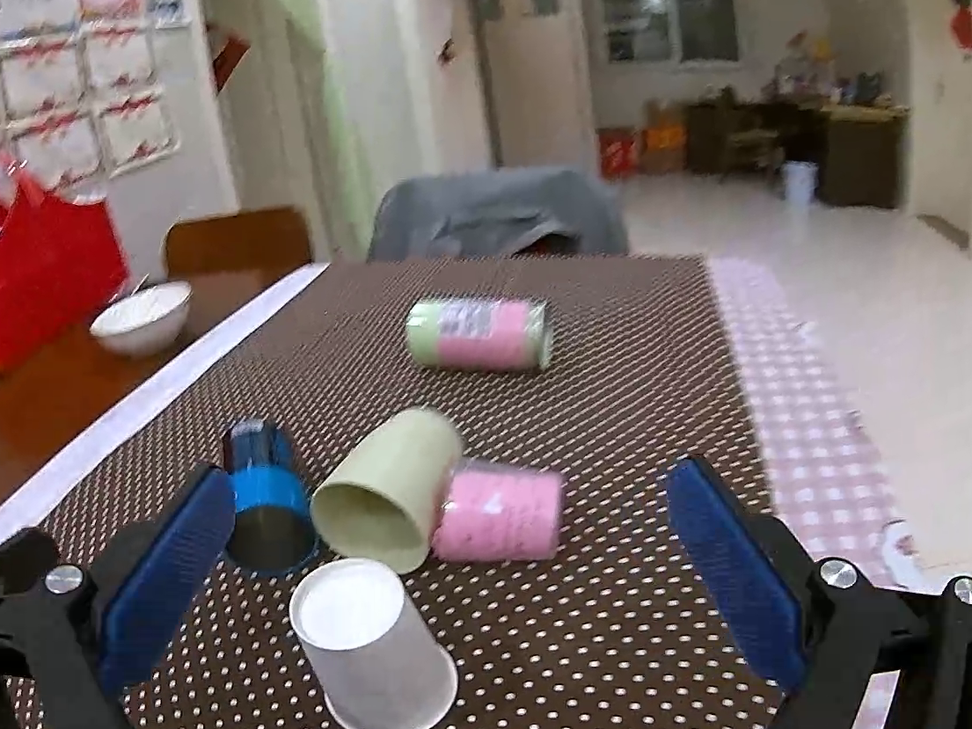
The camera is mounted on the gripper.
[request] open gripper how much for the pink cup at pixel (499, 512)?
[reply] about 2.7 inches
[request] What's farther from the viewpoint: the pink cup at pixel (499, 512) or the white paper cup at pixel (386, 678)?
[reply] the pink cup
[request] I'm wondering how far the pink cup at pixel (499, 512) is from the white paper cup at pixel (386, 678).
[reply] about 4.8 inches
